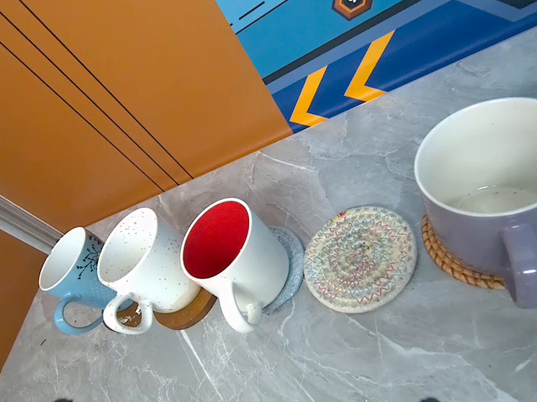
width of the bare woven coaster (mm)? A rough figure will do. 106 millimeters
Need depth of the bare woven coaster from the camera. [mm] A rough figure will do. 318 millimeters
